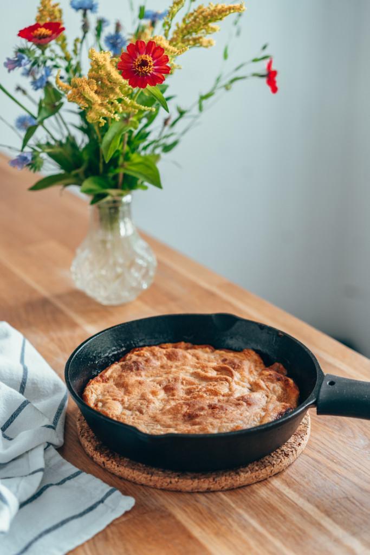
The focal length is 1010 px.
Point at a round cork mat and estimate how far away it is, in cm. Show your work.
Location: (193, 477)
Edges: (89, 456), (290, 464)
Size in the image = √((290 - 89)² + (464 - 456)²) = 201 px
True size ≈ 18.5 cm
Distance from the camera = focal length · true size / size in the image = 1010 · 18.5 / 201 = 93.0 cm
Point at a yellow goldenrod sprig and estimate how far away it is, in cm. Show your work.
Location: (101, 90)
Edges: (59, 71), (152, 110)
Size in the image = √((152 - 59)² + (110 - 71)²) = 101 px
True size ≈ 10.3 cm
Distance from the camera = focal length · true size / size in the image = 1010 · 10.3 / 101 = 103.0 cm
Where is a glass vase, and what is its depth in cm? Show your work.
Location: (113, 255)
Edges: (113, 199), (113, 304)
Size in the image = 304 - 199 = 105 px
True size ≈ 13.2 cm
Distance from the camera = focal length · true size / size in the image = 1010 · 13.2 / 105 = 127.0 cm
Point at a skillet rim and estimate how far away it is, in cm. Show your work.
Location: (200, 437)
Edges: (64, 379), (319, 386)
Size in the image = √((319 - 64)² + (386 - 379)²) = 255 px
True size ≈ 22.7 cm
Distance from the camera = focal length · true size / size in the image = 1010 · 22.7 / 255 = 89.9 cm
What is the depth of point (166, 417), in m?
0.924
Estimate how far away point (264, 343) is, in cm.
104.8
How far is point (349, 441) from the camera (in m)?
0.985
